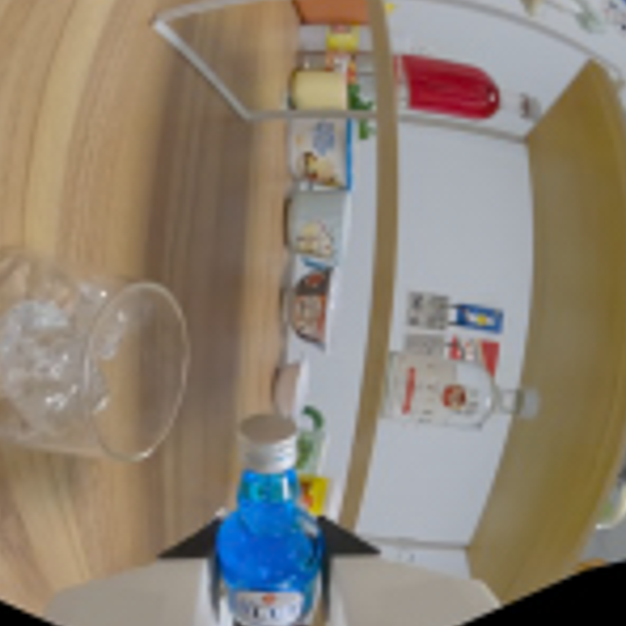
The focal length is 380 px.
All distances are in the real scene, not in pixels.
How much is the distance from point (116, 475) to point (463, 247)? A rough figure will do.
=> 202 centimeters
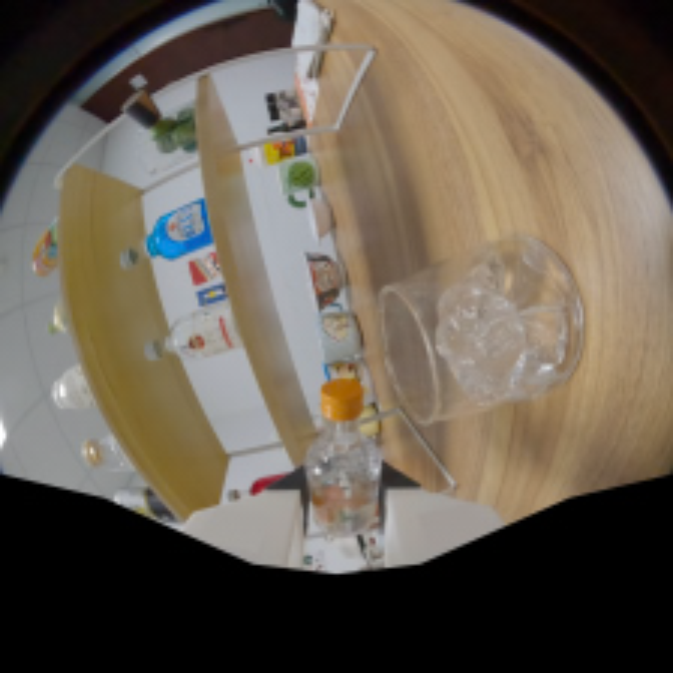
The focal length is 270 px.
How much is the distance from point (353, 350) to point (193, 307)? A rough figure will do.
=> 176 centimeters
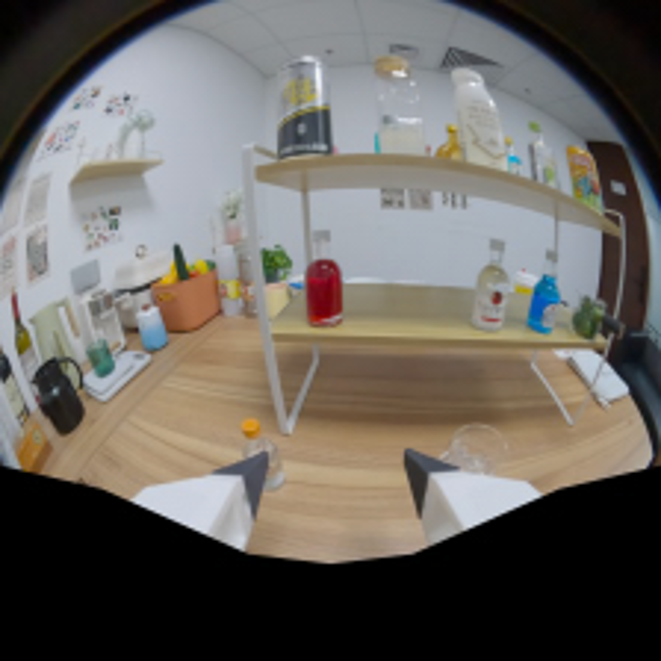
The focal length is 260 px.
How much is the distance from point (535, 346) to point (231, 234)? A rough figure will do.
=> 154 centimeters
